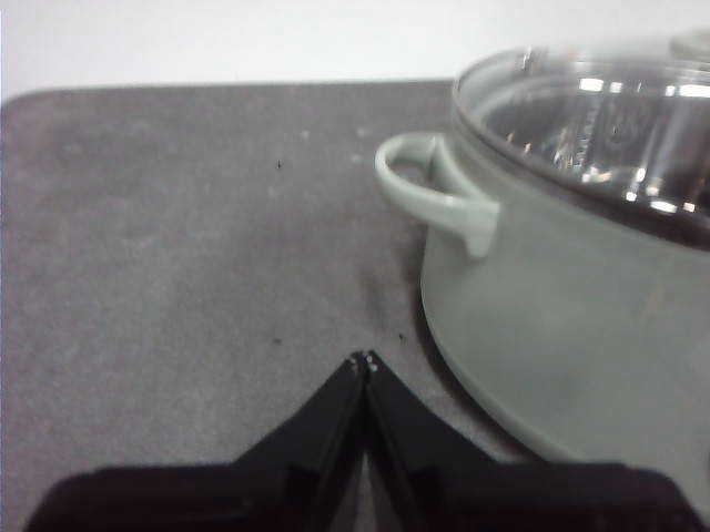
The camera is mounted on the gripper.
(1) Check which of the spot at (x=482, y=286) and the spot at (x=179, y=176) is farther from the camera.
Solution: the spot at (x=179, y=176)
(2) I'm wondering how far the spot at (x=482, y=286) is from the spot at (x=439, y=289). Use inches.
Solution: about 1.6 inches
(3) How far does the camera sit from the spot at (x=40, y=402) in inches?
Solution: about 10.4 inches
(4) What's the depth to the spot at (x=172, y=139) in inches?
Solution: about 21.6 inches
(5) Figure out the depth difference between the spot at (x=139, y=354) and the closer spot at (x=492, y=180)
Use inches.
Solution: about 4.1 inches
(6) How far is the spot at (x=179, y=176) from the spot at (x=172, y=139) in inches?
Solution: about 3.8 inches
